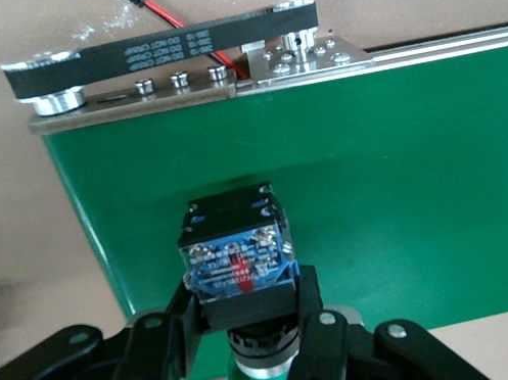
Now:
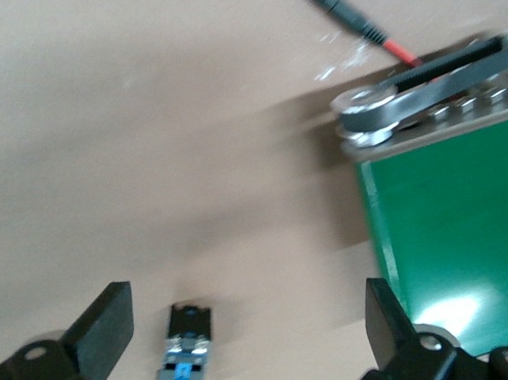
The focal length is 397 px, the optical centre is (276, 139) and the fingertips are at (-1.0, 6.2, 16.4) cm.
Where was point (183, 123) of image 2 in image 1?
out of view
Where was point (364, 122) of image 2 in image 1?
[34, 82]
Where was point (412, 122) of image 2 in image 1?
[121, 94]
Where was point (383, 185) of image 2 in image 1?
[72, 163]
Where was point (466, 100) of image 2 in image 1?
[180, 73]
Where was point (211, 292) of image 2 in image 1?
out of view
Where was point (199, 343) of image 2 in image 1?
out of view
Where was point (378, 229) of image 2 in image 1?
[79, 211]
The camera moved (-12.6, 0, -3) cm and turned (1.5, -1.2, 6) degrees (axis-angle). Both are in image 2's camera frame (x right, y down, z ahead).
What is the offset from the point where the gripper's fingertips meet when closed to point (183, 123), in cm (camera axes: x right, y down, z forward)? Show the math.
Same point in image 1: out of view, so can't triangulate
Estimated depth ≈ 23.1 cm
Right of the camera = (x - centre x) × depth / focal length = (183 - 276) × 23.1 / 397 = -5.4 cm
Down from the camera = (y - centre y) × depth / focal length = (123 - 139) × 23.1 / 397 = -0.9 cm
Offset = (right, down, depth) - fingertips = (-5.4, -0.9, 23.1) - (-1.0, 6.2, 16.4) = (-4.4, -7.1, 6.7) cm
Between the fingers? no
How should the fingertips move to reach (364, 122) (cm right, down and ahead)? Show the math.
Same point in image 1: (34, 82)
Lens distortion: small
Corrected for the turn = (34, 82) rotated by (-1.5, 1.2, -6) degrees = (42, 118)
Disparity in x = 42 - 364 = -322 px
Pixels from centre = 42 - 276 = -234 px
Depth = (focal length × move right - pixels from centre × move ahead) / disparity = (397 × (-12.6) - (-234) × (-3)) / (-322) = (-5002.2 - 702) / (-322) = -5704.2 / (-322) = 17.7 cm
Right of the camera = (x - centre x) × depth / focal length = (364 - 276) × 17.7 / 397 = 3.9 cm
Down from the camera = (y - centre y) × depth / focal length = (122 - 139) × 17.7 / 397 = -0.8 cm
Offset = (right, down, depth) - fingertips = (3.9, -0.8, 17.7) - (-1.0, 6.2, 16.4) = (4.9, -7.0, 1.3) cm
Between the fingers? no
